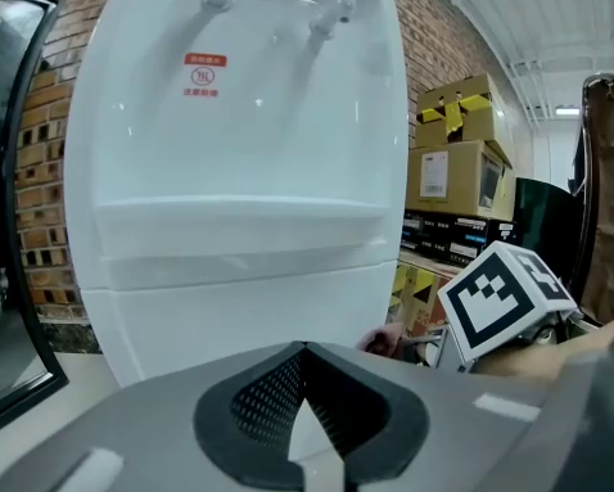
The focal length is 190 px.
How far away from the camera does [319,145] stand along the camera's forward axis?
0.550ft

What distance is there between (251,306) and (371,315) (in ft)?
0.453

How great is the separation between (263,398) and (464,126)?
2.507 feet

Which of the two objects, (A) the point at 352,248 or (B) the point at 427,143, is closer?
(A) the point at 352,248

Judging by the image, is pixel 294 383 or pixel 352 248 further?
pixel 352 248

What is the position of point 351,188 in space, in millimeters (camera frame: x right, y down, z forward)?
(45, -58, 188)

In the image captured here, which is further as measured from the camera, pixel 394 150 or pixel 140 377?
pixel 394 150

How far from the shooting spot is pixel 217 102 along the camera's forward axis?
0.124 m

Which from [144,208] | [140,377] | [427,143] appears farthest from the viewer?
[427,143]

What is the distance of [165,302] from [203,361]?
0.061m

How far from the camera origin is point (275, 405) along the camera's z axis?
7.3 cm

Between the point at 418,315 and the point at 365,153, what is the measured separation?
0.482 meters

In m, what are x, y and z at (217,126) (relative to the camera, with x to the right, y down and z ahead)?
(-0.069, -0.094, 0.129)

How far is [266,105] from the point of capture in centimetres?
14.1

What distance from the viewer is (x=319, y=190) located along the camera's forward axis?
0.575 feet

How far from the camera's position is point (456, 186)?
49.9 cm

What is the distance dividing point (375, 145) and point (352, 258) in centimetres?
11.9

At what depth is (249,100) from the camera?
0.135 meters

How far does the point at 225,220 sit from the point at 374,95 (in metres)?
0.200

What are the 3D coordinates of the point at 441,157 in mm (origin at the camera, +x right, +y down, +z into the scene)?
(438, -288, 531)

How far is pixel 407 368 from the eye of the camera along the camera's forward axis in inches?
2.80

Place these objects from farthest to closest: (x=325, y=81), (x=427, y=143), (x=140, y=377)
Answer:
(x=427, y=143), (x=325, y=81), (x=140, y=377)

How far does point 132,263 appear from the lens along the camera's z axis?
0.099m
